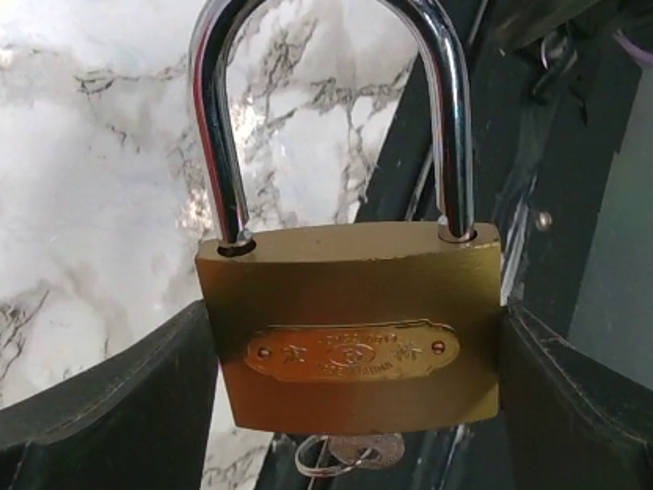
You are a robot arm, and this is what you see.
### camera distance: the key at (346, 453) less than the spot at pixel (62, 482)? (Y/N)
N

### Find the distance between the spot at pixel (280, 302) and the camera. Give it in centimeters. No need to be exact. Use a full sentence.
From the lens, the spot at pixel (280, 302) is about 14 centimeters away.

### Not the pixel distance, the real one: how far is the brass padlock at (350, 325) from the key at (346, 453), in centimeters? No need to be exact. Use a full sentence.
The segment joining the brass padlock at (350, 325) and the key at (346, 453) has a length of 6 centimeters.

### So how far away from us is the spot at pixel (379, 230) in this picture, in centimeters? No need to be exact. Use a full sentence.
From where the picture was taken, the spot at pixel (379, 230) is about 14 centimeters away.

